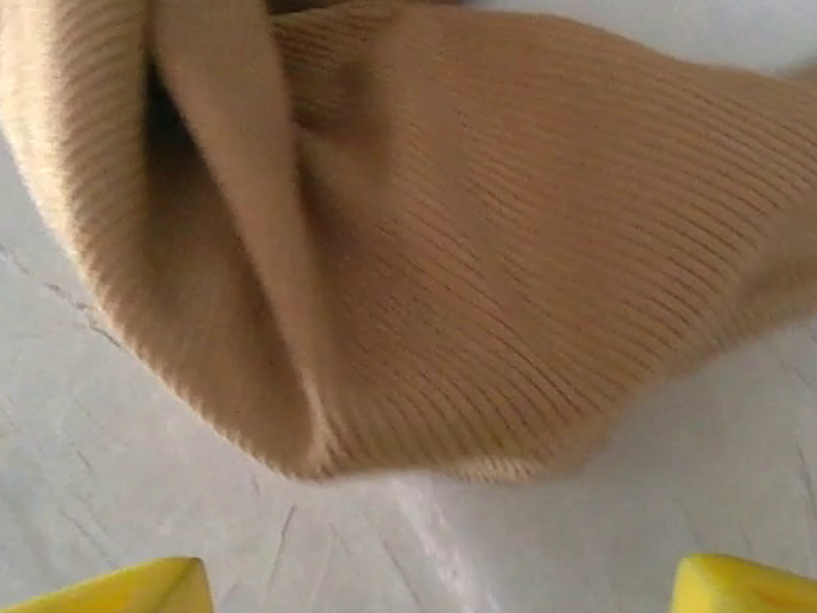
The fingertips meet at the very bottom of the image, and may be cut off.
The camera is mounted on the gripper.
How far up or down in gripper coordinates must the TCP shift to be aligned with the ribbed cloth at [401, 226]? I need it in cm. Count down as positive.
-4

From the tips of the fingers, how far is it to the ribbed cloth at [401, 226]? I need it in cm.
4

